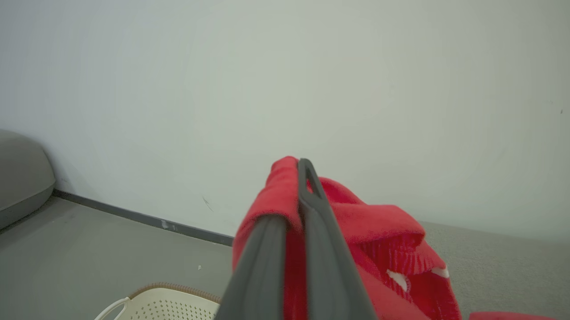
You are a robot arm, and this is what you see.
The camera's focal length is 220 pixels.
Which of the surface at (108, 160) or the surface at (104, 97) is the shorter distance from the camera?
It's the surface at (104, 97).
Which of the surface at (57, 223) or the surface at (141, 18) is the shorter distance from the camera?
It's the surface at (141, 18).
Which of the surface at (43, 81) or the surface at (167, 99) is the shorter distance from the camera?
It's the surface at (167, 99).
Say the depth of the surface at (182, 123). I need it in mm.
About 651 millimetres from the camera.
